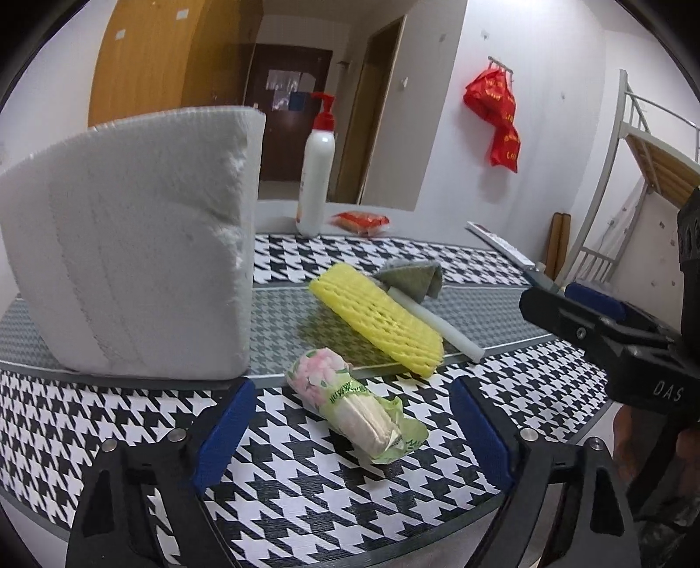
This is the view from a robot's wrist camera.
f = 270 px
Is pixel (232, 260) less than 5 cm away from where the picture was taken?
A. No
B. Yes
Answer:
A
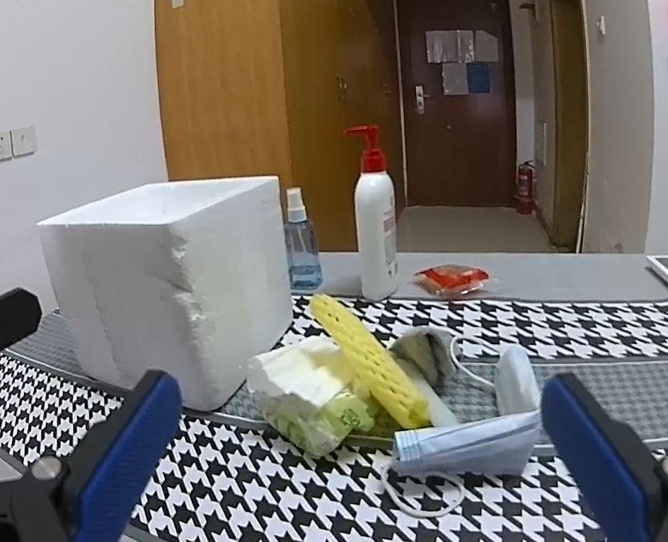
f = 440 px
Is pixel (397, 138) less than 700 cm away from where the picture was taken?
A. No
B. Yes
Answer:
B
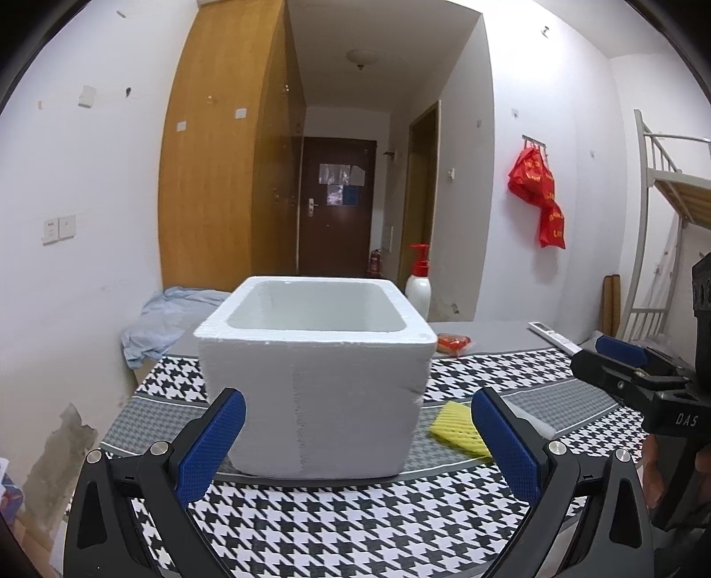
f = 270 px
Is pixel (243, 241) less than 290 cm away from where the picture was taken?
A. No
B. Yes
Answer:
B
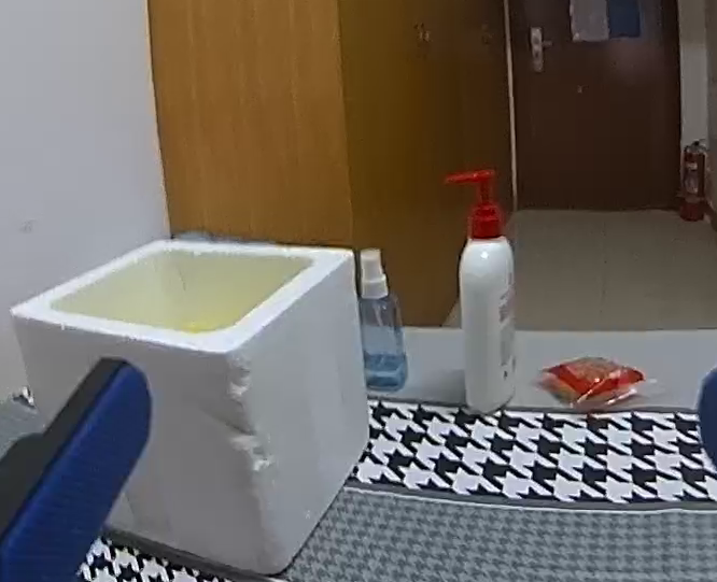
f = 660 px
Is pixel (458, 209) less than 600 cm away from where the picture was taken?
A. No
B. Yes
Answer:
B
